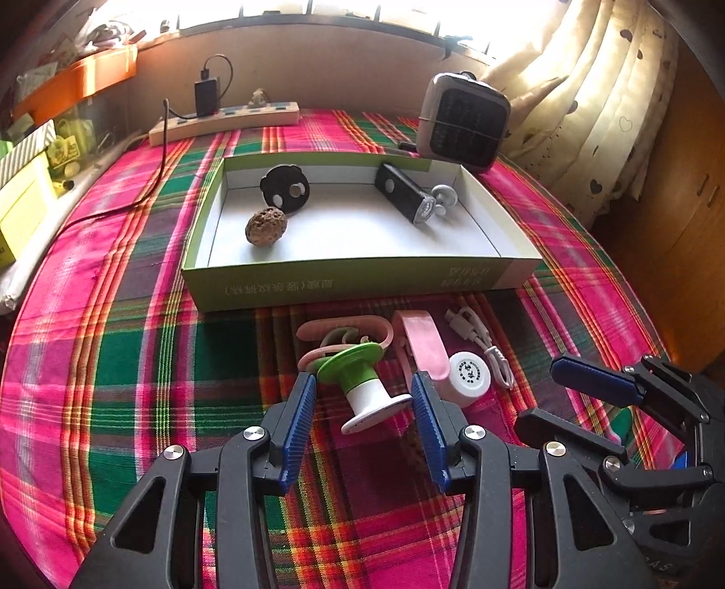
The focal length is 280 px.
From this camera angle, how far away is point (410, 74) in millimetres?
447

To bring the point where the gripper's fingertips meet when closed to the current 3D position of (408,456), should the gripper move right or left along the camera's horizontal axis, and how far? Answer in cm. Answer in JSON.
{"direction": "right", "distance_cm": 2.3}

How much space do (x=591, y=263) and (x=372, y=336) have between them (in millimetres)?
341

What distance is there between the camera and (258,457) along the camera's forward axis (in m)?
0.070

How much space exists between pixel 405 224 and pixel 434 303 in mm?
82

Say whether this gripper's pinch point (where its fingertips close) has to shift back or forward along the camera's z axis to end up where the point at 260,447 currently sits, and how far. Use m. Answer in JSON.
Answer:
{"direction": "back", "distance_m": 0.059}

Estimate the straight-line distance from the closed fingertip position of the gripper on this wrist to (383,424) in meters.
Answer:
0.026

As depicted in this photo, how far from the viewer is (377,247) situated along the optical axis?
206 mm

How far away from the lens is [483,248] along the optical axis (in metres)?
0.231

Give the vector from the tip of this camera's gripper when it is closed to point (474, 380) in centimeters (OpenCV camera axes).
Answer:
(5.7, 0.2, 0.1)

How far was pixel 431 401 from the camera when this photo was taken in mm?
95

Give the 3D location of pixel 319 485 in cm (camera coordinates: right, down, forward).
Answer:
(-2.0, 8.1, 10.8)

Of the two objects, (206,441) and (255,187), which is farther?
(255,187)

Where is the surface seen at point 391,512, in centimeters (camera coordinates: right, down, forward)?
(1.3, 9.5, 10.4)

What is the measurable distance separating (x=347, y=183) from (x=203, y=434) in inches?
9.57

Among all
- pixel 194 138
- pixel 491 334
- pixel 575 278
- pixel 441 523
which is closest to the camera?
pixel 441 523

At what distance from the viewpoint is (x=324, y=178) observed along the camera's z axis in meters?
0.245

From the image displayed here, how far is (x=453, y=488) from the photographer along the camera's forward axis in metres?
0.063

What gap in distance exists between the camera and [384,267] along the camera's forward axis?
152 mm

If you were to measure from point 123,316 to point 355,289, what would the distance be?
0.518 feet

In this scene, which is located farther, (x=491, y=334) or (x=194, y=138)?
(x=194, y=138)

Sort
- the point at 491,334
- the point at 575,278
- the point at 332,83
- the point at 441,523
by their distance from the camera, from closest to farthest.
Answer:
1. the point at 441,523
2. the point at 491,334
3. the point at 575,278
4. the point at 332,83

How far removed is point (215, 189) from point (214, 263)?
0.218 ft

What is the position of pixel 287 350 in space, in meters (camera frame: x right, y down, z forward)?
(-0.041, 0.023, 0.147)

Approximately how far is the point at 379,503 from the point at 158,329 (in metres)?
0.156

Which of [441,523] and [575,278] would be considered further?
[575,278]

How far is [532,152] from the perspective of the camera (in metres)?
0.598
